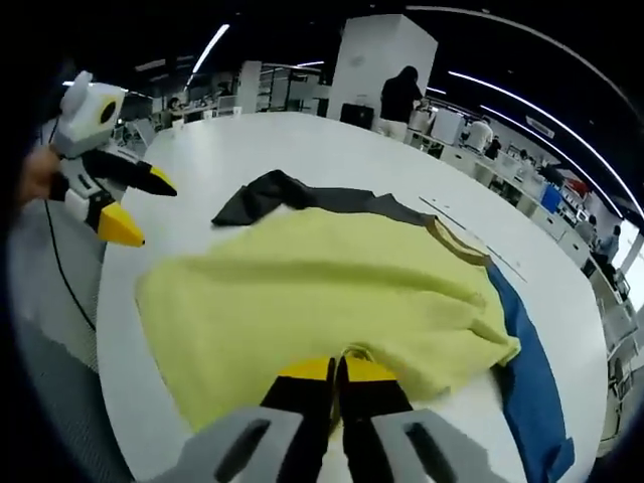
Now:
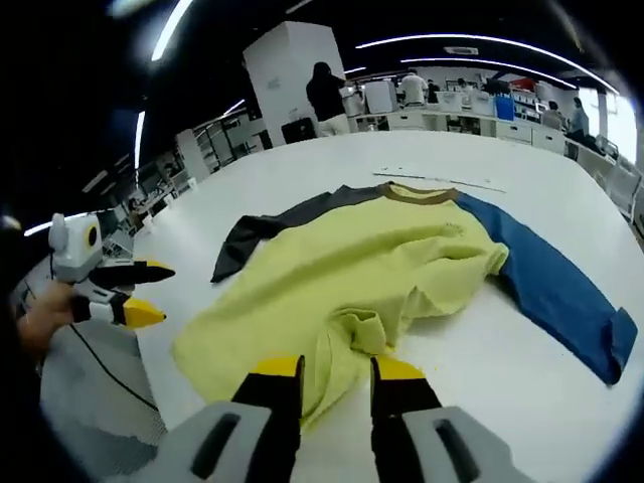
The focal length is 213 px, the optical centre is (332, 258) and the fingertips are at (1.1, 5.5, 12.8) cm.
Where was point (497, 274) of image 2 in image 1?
[502, 367]
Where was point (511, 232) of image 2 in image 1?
[522, 329]
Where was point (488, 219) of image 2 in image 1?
[508, 305]
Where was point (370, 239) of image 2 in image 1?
[399, 269]
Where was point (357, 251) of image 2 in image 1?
[383, 274]
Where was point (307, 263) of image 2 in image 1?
[327, 259]
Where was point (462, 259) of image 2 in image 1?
[481, 339]
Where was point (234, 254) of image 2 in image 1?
[250, 204]
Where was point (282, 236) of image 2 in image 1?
[309, 213]
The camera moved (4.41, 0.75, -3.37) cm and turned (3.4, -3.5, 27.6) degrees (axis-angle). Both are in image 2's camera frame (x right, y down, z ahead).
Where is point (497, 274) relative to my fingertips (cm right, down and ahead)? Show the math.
Match in image 1: (502, 367)
Lens distortion: too large to triangulate
Depth by eye ≈ 16.9 cm
Right of the camera ≈ 16.8 cm
Down from the camera ≈ 1.6 cm
Offset = (right, down, depth) − fingertips = (16.8, 1.6, 16.9) − (1.1, 5.5, 12.8) = (15.7, -3.9, 4.1) cm
Is that point where the fingertips would close? no
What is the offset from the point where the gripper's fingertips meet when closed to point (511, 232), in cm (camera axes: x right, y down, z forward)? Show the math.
Match in image 1: (522, 329)
Lens distortion: too large to triangulate
Depth by eye ≈ 20.4 cm
Right of the camera ≈ 23.4 cm
Down from the camera ≈ -3.4 cm
Offset = (right, down, depth) − fingertips = (23.4, -3.4, 20.4) − (1.1, 5.5, 12.8) = (22.3, -8.9, 7.6) cm
Is that point where the fingertips would close? no
